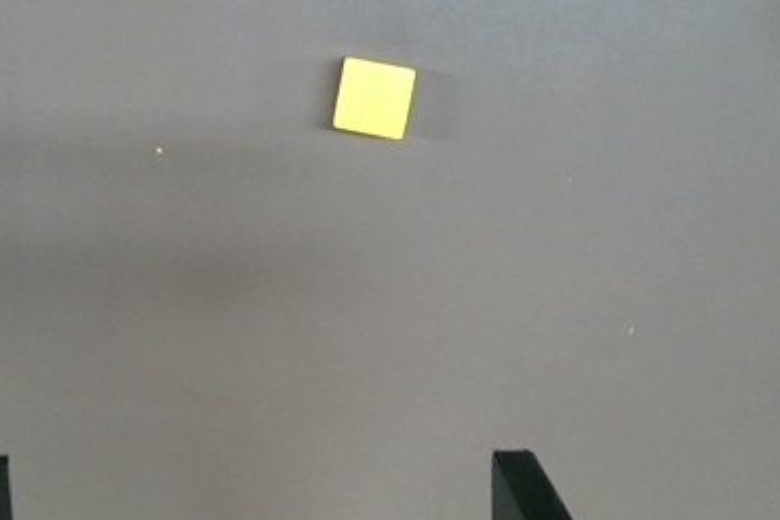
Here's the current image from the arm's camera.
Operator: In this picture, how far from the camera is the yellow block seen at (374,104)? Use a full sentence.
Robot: The camera sees the yellow block seen at (374,104) at a depth of 565mm.
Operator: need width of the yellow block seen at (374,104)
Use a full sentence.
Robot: In reality, the yellow block seen at (374,104) is 49mm wide.
